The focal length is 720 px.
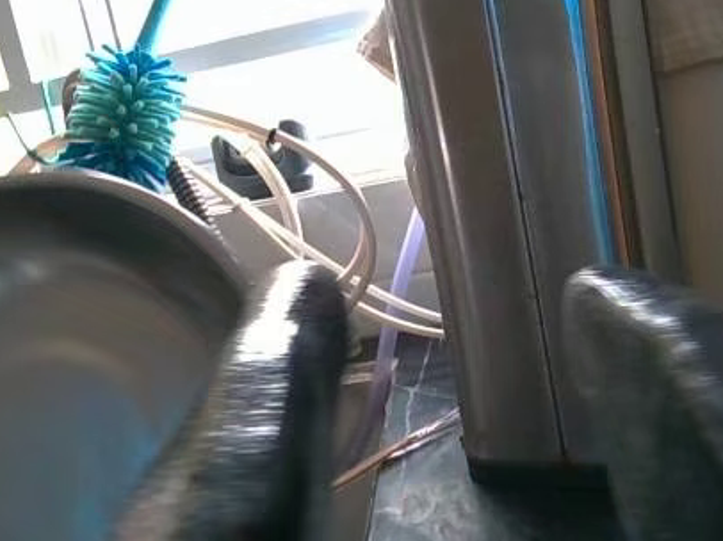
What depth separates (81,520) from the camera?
21.1cm

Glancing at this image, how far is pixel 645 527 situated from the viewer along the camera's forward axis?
7.9 centimetres

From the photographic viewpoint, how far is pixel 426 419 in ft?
1.370

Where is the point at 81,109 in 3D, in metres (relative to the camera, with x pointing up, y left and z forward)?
(0.088, 0.153, 0.385)

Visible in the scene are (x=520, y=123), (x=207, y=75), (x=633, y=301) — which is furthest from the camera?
(x=207, y=75)

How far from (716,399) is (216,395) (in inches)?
1.83

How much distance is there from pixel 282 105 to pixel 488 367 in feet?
1.130

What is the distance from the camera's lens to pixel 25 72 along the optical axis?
1.954 feet

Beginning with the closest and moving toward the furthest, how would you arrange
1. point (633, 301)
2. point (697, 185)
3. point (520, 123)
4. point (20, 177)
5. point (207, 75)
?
1. point (633, 301)
2. point (20, 177)
3. point (520, 123)
4. point (697, 185)
5. point (207, 75)

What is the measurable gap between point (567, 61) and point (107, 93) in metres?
0.248

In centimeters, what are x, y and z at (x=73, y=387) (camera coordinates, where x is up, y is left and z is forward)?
(-3.6, 8.9, 22.1)

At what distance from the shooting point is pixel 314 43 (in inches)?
22.20

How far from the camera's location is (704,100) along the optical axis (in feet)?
1.202

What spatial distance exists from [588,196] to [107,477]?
203 millimetres

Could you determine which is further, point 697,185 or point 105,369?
point 697,185

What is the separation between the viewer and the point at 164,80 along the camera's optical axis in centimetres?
39.1

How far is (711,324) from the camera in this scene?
73 millimetres

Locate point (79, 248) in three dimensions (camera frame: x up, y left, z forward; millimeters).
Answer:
(7, 85, 215)

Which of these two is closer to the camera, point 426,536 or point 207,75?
point 426,536

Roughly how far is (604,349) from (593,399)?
1.1 cm

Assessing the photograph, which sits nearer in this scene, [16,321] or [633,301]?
[633,301]

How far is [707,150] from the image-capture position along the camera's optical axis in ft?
1.218

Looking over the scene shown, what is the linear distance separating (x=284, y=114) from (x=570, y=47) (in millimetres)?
352
